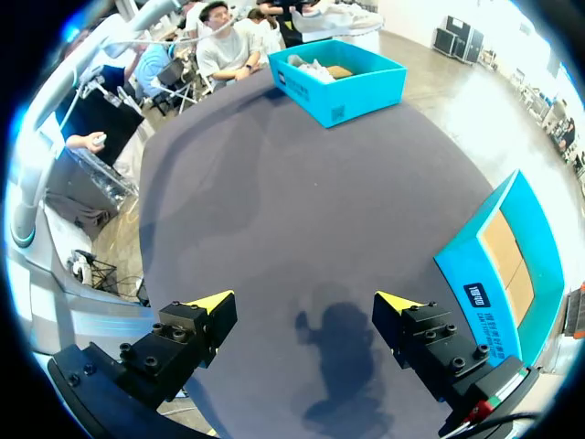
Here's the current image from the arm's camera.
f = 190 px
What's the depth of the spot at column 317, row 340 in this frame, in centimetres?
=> Looks like 29.9 cm.
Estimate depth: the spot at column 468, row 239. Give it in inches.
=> It's 8.6 in away.
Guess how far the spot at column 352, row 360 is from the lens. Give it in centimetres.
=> Looks like 27.6 cm.
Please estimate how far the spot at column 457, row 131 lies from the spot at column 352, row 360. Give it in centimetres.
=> approx 227.2 cm
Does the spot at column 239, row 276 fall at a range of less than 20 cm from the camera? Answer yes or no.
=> no
